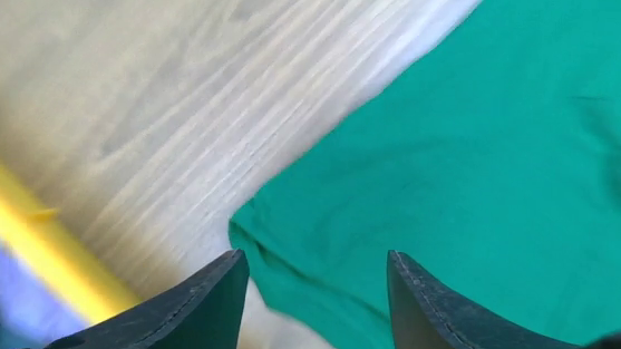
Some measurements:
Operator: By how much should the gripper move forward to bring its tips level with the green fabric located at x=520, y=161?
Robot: 12.3 cm
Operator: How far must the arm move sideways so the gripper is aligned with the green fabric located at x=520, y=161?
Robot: Right by 12.9 cm
